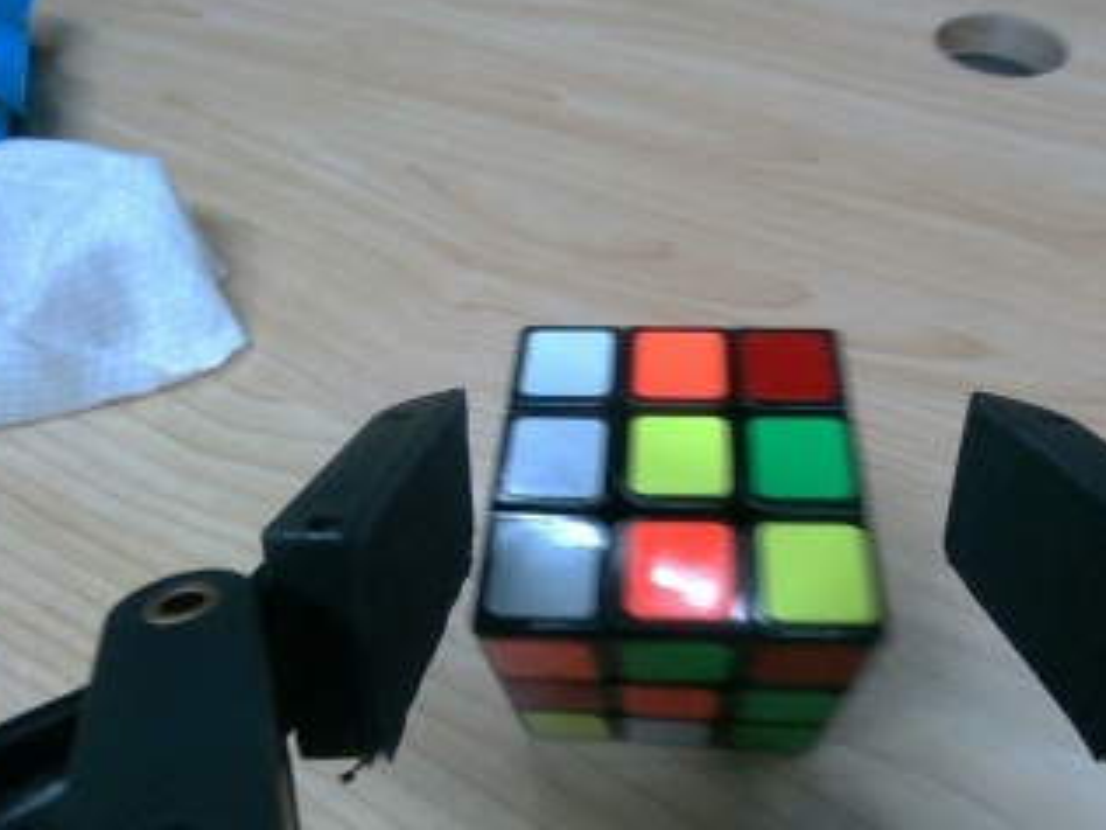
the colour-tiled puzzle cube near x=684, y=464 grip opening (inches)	1.7
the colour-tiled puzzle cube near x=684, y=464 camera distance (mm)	93
